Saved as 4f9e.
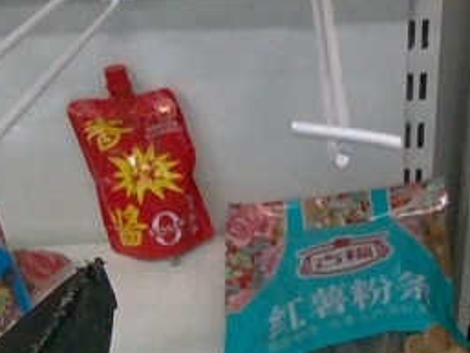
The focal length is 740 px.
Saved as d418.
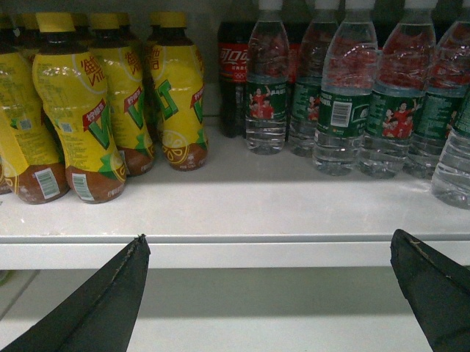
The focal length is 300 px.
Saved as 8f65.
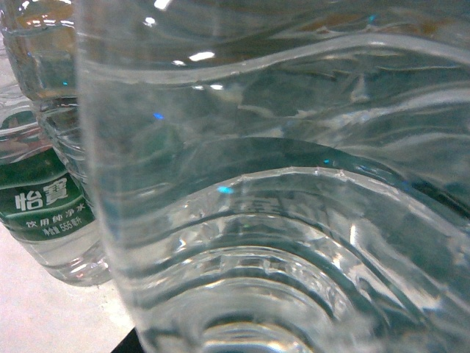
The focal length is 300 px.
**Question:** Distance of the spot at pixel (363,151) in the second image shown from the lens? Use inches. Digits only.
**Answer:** 16.1

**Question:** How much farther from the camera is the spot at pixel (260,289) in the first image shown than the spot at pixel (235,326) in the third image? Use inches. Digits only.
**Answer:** 20.0

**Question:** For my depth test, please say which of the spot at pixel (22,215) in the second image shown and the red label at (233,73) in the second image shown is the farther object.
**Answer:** red label at (233,73) in the second image shown

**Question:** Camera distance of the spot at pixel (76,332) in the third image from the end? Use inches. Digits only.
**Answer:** 3.6

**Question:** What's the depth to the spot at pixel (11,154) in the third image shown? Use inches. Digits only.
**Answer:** 5.0

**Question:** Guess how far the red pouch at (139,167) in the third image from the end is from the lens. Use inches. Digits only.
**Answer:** 25.1

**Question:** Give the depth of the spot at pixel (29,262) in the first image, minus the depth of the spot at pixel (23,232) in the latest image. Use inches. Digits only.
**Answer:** 18.7

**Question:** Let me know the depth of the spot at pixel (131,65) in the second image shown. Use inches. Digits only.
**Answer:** 13.8

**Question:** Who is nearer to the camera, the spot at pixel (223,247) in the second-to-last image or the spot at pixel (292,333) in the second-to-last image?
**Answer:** spot at pixel (223,247) in the second-to-last image

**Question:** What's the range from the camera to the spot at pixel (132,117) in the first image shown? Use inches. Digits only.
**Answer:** 24.4

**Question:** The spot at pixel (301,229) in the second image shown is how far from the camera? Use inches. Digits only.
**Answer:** 12.7

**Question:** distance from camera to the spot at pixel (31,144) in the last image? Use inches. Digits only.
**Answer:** 5.0

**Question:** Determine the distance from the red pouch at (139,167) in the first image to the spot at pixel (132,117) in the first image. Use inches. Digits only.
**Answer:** 1.8

